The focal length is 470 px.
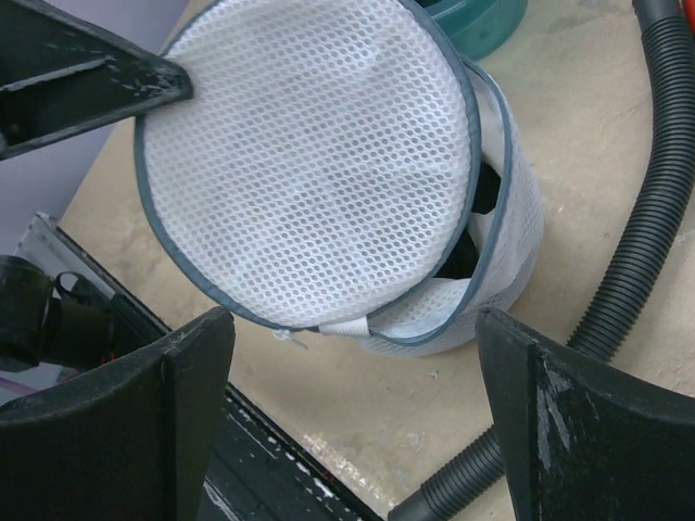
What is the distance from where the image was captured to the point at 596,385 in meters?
0.082

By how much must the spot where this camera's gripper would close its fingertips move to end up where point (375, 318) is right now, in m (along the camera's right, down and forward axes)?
(0.011, 0.009, 0.071)

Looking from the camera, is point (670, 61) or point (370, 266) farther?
point (670, 61)

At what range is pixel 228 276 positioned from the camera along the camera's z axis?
228mm

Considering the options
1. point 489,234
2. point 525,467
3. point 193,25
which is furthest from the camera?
point 193,25

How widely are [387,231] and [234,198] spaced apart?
0.246 ft

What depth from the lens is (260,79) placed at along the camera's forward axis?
214 mm

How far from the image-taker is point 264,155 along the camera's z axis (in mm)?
222

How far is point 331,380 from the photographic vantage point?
0.351 m

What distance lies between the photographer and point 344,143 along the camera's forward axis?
214 mm

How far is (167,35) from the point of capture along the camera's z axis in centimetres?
70.2

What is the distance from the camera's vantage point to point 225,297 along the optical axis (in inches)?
8.99

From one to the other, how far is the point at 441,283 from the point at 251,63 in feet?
0.427

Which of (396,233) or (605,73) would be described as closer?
(396,233)

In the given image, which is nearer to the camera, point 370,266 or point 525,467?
point 525,467

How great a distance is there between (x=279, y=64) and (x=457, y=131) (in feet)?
0.277

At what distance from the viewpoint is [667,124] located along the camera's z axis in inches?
10.51

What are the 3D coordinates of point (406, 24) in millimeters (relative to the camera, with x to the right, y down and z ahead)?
(24, -96, 192)

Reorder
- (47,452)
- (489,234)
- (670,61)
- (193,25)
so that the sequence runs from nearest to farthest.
(47,452)
(489,234)
(193,25)
(670,61)

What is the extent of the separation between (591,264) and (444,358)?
0.357 feet

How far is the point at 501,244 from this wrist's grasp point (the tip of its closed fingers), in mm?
78

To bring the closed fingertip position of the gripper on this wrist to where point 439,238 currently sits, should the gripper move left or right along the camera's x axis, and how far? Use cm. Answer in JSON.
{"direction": "right", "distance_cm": 3.8}

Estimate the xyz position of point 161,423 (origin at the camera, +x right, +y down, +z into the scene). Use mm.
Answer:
(-38, 33, 96)

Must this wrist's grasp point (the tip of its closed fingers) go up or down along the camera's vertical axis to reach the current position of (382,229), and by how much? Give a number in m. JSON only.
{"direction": "up", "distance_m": 0.032}

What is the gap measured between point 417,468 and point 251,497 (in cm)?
13.5

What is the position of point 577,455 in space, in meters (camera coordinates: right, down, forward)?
(0.041, 0.034, 0.081)

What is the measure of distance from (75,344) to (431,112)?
408 millimetres
